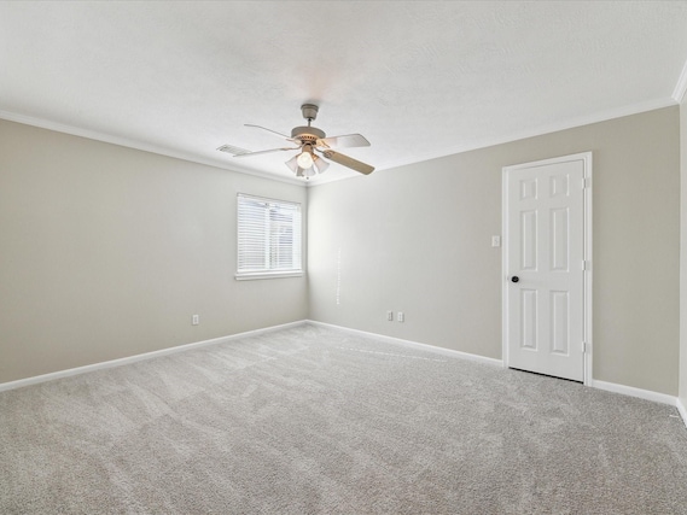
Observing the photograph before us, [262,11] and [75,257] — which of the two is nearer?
[262,11]

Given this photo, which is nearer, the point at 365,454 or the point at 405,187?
the point at 365,454

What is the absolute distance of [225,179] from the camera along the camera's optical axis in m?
4.61

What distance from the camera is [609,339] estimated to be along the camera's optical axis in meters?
3.01

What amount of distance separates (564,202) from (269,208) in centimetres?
384

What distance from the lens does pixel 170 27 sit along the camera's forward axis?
1.84m

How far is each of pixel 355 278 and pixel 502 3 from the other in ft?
12.4

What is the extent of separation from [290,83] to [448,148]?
221 cm

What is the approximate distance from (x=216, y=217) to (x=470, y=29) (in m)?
3.68

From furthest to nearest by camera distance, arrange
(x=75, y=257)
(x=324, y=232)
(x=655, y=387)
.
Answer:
(x=324, y=232), (x=75, y=257), (x=655, y=387)

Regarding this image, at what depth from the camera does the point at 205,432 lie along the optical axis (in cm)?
230

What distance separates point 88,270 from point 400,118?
3507 millimetres

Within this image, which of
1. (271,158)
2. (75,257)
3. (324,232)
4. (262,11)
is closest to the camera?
(262,11)

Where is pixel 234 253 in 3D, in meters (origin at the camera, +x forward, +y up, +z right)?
(4.72, 0.05, -1.55)

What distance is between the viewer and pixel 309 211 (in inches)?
224

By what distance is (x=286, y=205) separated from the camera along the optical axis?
5.44m

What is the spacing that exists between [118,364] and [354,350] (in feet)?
8.78

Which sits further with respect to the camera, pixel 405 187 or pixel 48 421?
pixel 405 187

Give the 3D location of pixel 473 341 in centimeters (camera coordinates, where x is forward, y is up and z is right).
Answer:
(385, -98, 151)

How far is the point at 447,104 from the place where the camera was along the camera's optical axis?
2.78 meters

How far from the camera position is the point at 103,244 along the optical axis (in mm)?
3525

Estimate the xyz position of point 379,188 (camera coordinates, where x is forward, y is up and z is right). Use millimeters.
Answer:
(4715, 980, 515)

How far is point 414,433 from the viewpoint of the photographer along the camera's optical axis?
2308mm
